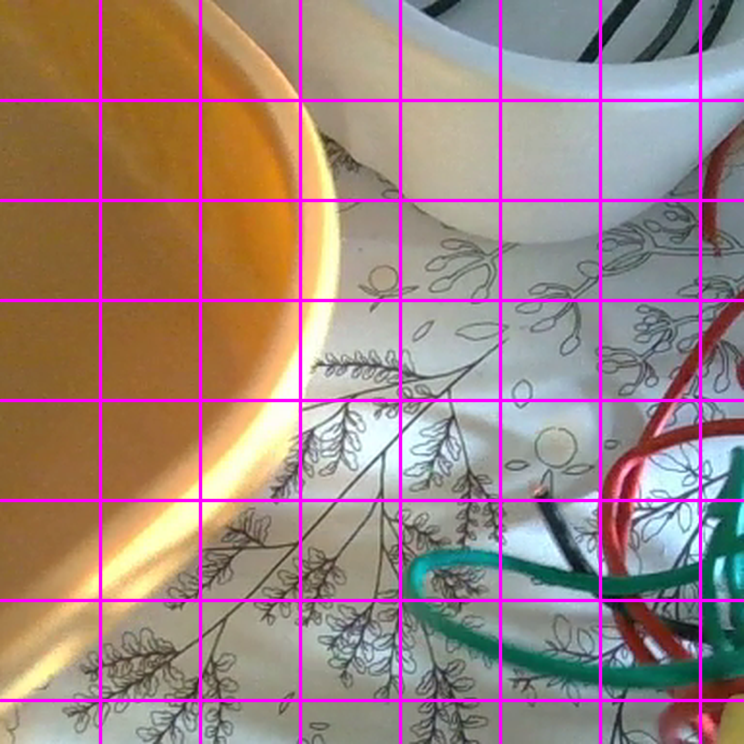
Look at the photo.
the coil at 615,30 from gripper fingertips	7.2 in.
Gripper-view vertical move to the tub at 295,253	Up.
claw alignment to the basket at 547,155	1.3 in to the right / 2.5 in up.
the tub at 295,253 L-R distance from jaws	0.3 in to the left.
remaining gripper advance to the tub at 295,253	1.4 in.
